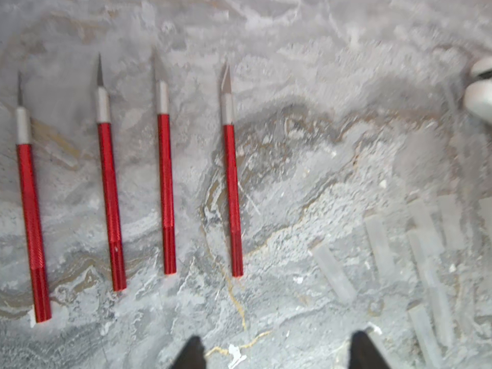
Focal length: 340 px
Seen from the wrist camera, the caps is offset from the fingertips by 7.5 cm to the right.
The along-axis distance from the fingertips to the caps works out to 13.6 cm.
